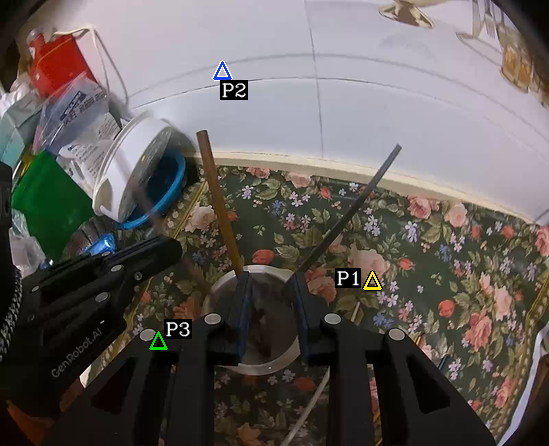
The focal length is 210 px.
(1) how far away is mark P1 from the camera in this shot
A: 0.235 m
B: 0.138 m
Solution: A
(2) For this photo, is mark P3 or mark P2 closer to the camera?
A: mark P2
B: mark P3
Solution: B
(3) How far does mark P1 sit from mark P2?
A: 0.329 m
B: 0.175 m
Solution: A
